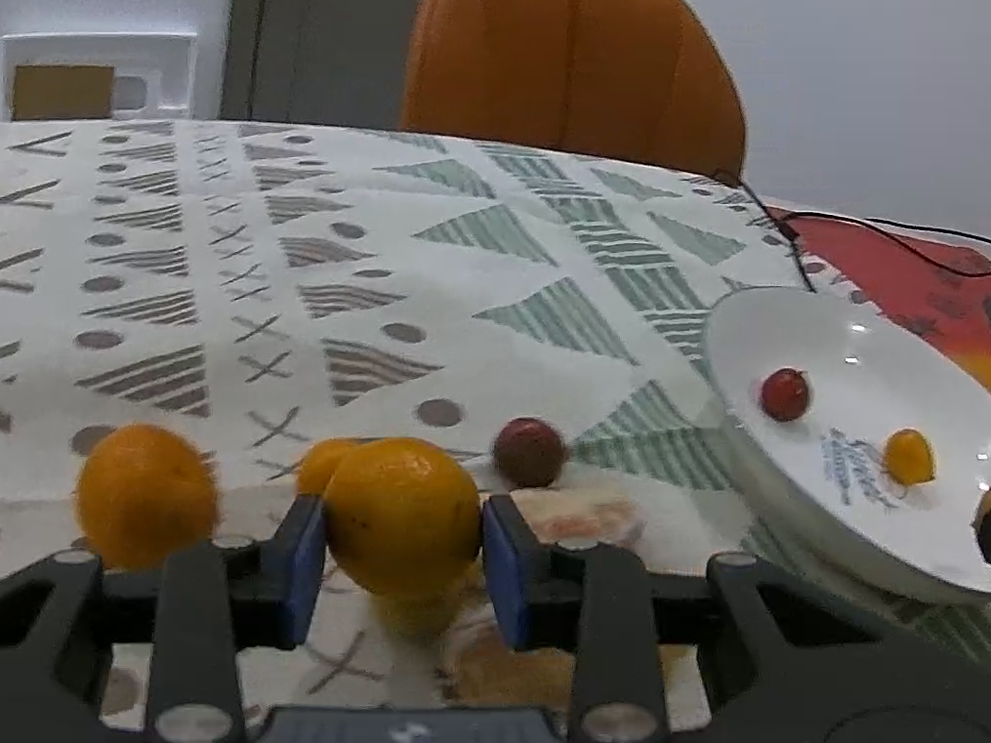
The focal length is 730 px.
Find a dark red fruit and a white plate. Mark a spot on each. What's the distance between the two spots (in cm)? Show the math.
Dark red fruit: at (531, 452), depth ≈ 23.8 cm
White plate: at (851, 354), depth ≈ 33.2 cm
Difference across the image ≈ 19.5 cm
Depth difference = 33.2 - 23.8 = 9.4 cm
Straight-line distance = √(difference across the image² + depth difference²) = √(19.5² + 9.4²) = 21.6 cm
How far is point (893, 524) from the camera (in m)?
0.251
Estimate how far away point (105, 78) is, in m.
1.445
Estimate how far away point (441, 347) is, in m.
0.302
